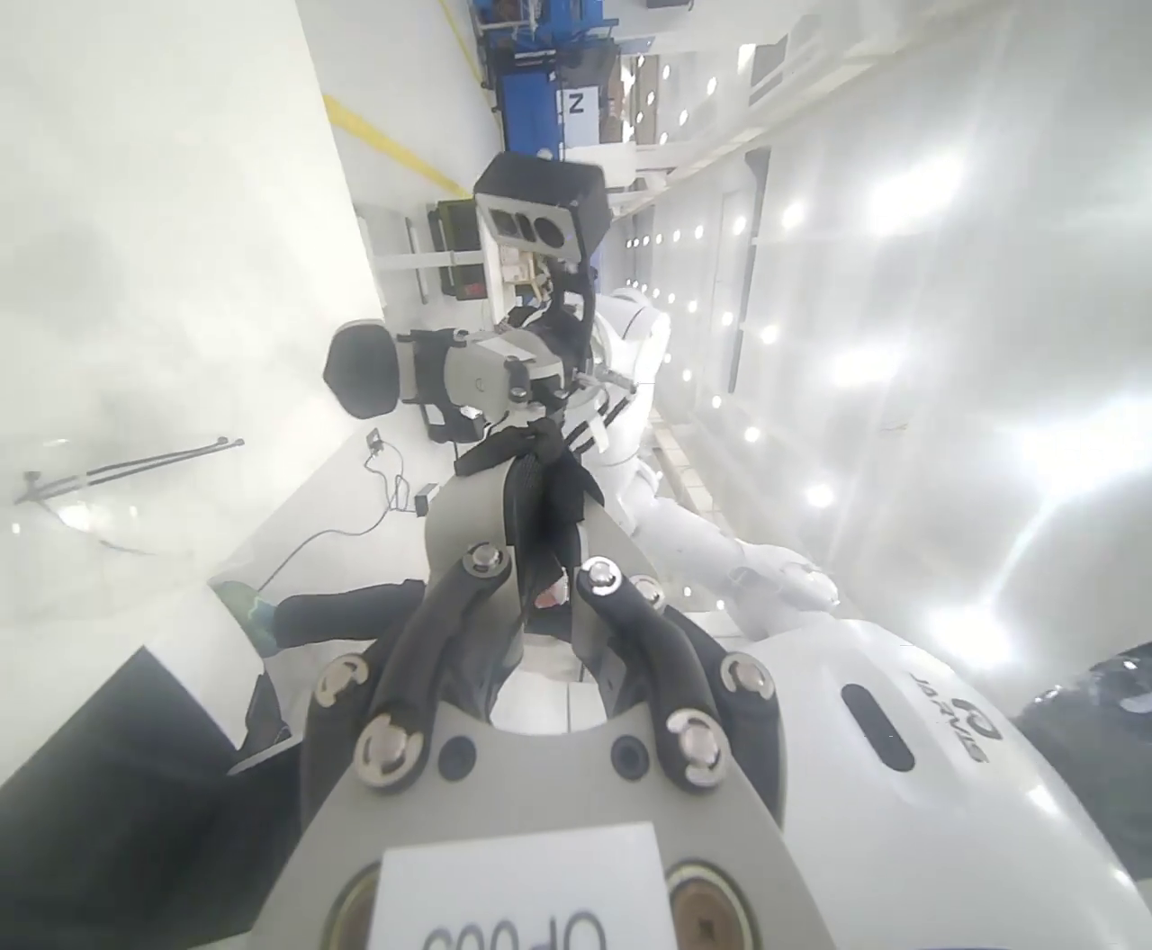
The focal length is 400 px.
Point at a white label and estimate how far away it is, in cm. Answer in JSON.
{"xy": [520, 885], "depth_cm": 4.5}
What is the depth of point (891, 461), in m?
4.290
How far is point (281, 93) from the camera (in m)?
0.412
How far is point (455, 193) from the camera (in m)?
3.346
